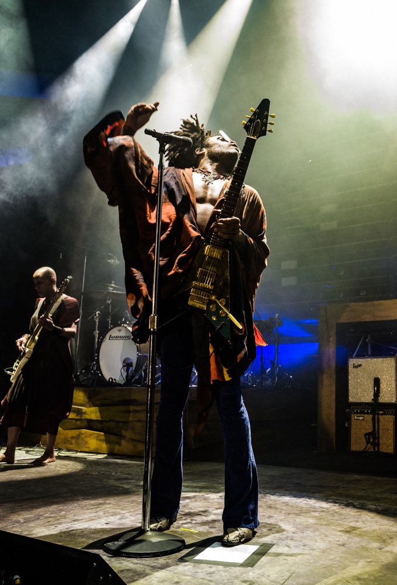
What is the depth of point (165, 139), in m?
1.90
